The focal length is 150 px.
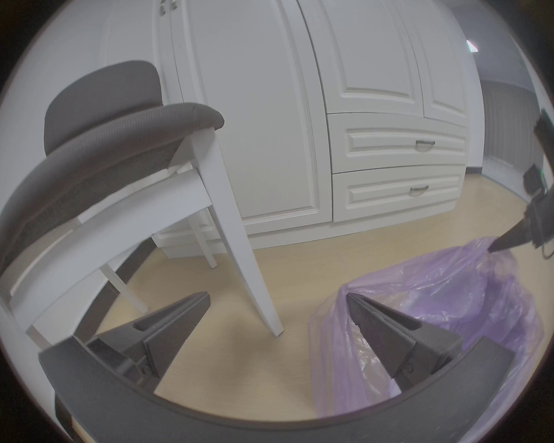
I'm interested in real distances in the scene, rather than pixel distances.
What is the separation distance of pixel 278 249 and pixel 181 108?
0.552m

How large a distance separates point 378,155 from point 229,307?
67.1 centimetres

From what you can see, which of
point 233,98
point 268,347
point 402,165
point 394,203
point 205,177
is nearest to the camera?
point 205,177

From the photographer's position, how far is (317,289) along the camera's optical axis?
407 millimetres

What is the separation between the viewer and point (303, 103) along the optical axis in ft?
1.130

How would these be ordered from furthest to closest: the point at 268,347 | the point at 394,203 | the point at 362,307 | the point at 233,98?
the point at 394,203
the point at 233,98
the point at 268,347
the point at 362,307

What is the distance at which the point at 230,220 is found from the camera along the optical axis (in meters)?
0.154

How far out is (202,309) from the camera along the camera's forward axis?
7.9 cm

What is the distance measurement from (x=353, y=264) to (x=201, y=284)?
1.774ft

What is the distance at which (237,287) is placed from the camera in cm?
46.2

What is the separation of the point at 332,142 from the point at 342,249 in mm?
369

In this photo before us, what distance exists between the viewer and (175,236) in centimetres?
55.9

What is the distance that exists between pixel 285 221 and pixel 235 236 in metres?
0.378

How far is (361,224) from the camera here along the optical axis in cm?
55.6

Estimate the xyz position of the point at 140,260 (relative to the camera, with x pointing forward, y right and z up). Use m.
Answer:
(0.636, -0.757, -0.217)

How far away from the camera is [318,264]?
1.592ft

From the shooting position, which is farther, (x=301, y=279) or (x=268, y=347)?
(x=301, y=279)

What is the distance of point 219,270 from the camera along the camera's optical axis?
1.779 feet

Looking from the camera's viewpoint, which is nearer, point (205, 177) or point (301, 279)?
point (205, 177)

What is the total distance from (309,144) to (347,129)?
12.4 cm

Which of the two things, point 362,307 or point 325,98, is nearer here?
point 362,307

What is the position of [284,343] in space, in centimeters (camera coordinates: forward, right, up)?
(29.1, 1.9, -28.7)

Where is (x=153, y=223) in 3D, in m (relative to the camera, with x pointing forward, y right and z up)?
(0.103, -0.103, -0.001)
